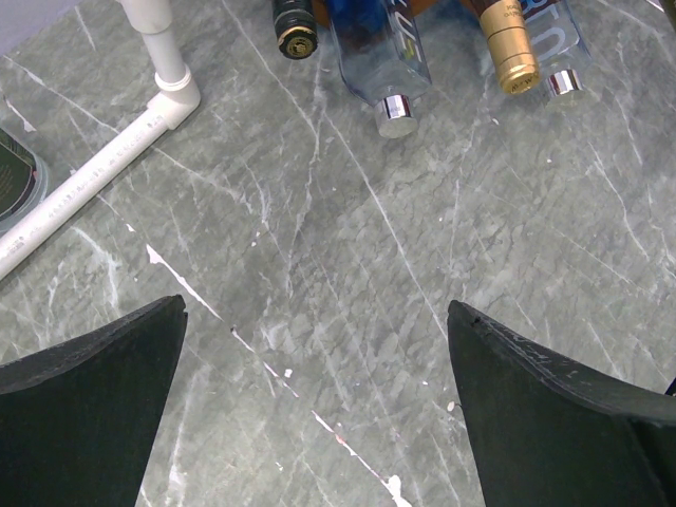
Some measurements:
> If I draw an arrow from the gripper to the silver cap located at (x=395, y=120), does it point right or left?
right
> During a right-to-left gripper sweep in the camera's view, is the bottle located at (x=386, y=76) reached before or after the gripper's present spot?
before
